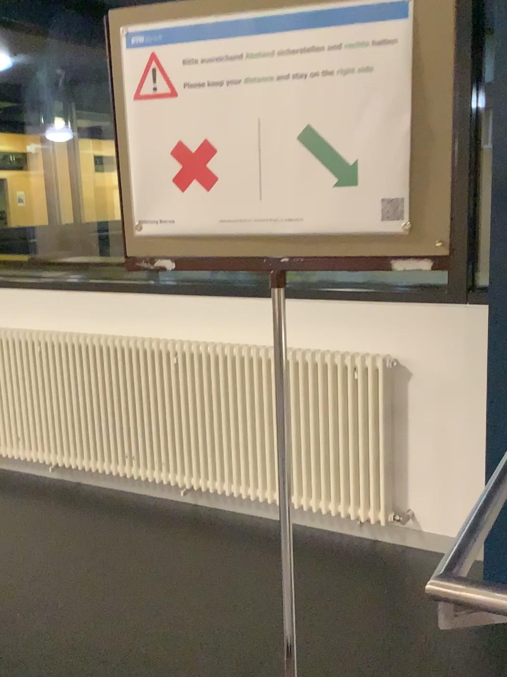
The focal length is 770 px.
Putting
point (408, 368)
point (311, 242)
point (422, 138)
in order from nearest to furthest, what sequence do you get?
1. point (422, 138)
2. point (311, 242)
3. point (408, 368)

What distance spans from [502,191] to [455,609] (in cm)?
186

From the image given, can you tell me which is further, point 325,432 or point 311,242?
point 325,432

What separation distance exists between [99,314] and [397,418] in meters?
1.63

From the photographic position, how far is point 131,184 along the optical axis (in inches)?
45.6

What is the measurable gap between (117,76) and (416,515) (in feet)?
8.71

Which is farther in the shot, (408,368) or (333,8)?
(408,368)

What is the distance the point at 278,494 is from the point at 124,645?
3.20ft

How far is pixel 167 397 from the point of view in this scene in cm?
375

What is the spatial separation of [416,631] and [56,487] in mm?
2185

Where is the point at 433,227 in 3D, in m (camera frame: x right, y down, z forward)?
(0.24, -0.15, 1.04)

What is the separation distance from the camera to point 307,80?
1042 millimetres

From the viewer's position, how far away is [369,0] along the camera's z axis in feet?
3.32

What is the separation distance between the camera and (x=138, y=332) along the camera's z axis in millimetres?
3772

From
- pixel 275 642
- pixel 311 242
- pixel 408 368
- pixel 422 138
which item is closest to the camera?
pixel 422 138

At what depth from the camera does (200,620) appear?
110 inches

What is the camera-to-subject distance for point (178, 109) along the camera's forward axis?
111 cm

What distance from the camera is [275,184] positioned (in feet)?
3.57

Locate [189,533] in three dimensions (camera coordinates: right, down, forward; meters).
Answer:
(-0.30, 0.91, 3.55)

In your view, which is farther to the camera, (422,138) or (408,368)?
(408,368)

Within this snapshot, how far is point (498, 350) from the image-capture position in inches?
110

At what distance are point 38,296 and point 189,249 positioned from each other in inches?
125

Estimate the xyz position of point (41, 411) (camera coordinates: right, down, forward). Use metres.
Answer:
(-1.16, 0.40, 4.16)
